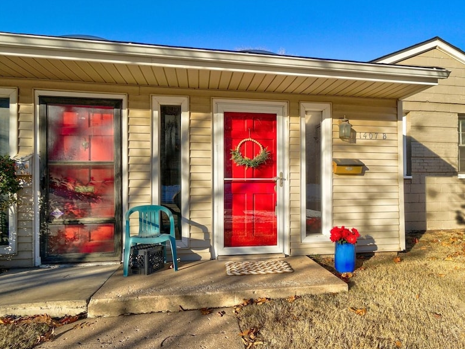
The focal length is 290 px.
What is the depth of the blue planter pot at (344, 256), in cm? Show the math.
Edge pixels: (344, 243), (344, 273)
Actual size ≈ 36.3 cm
Size in the image = 273 - 243 = 30 px
Distance from the camera = focal length * actual size / size in the image = 290 * 36.3 / 30 = 350.9 cm
